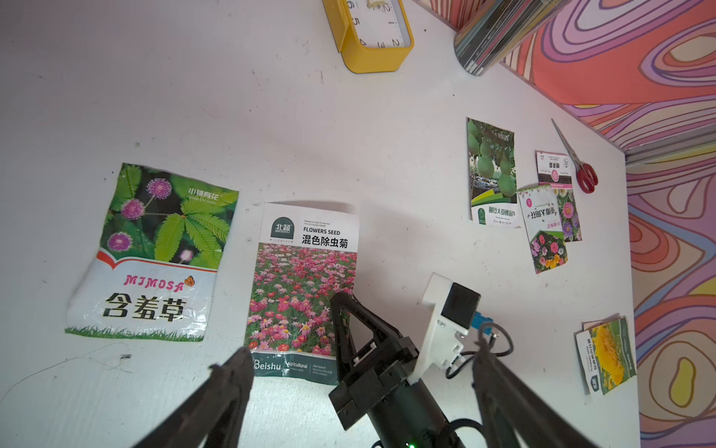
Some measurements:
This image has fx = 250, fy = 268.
1. What's the sideways correction so the jaws line up with the seed packet at (145, 291)? (in cm) No need to be exact.
20 cm left to line up with the seed packet at (145, 291).
2. How far ahead of your fingertips is the seed packet at (145, 291), counting only the way the gripper faces? (in cm) No need to be exact.
The seed packet at (145, 291) is 12 cm ahead.
